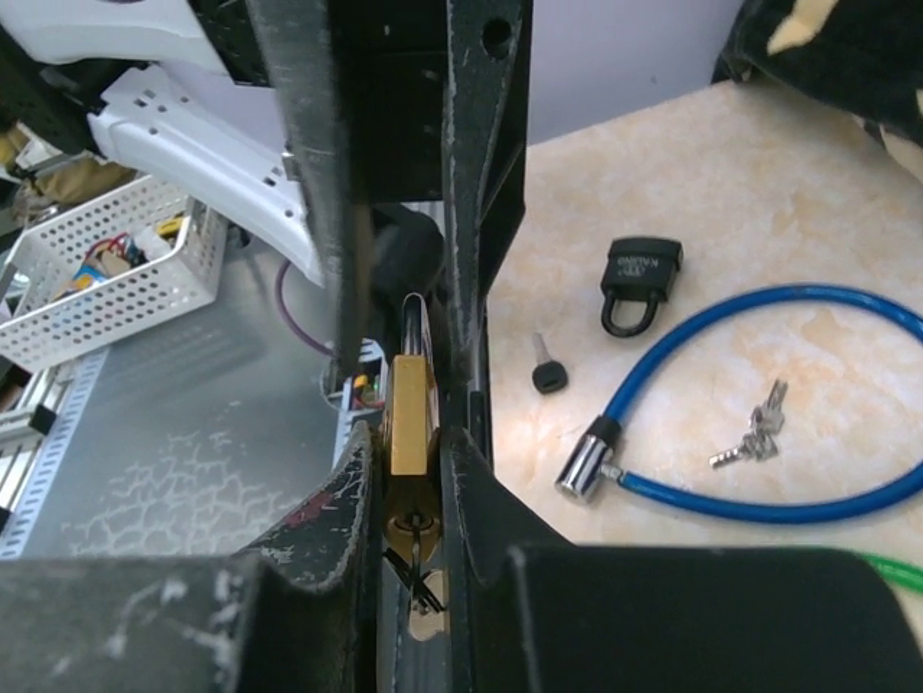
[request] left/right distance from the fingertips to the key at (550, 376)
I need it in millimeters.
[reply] right by 89
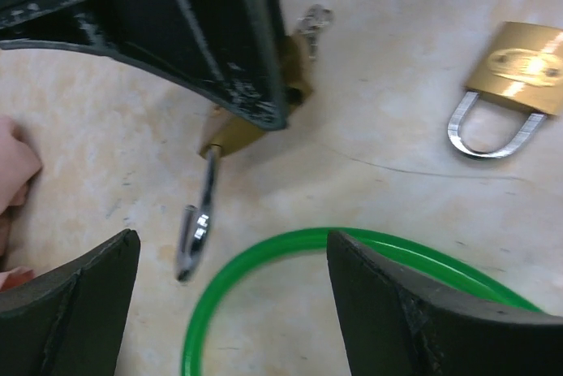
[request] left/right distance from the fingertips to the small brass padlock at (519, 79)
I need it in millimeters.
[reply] right by 119
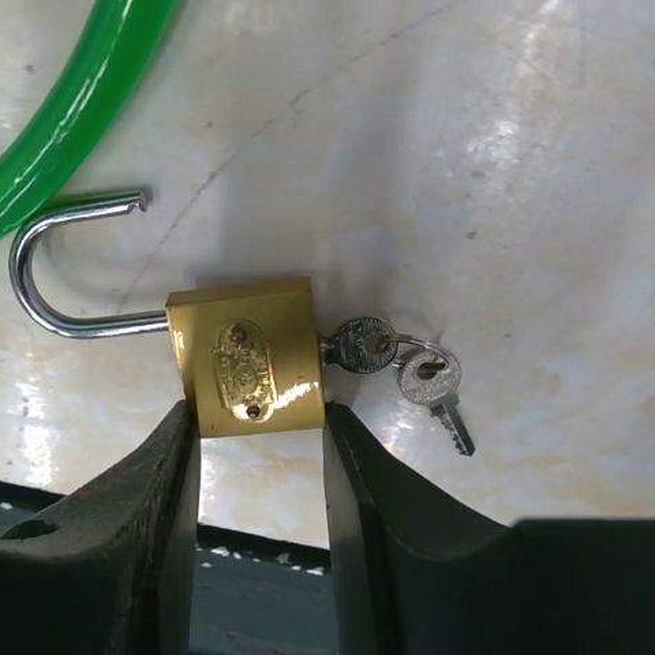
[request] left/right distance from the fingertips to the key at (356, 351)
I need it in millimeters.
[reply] right by 20
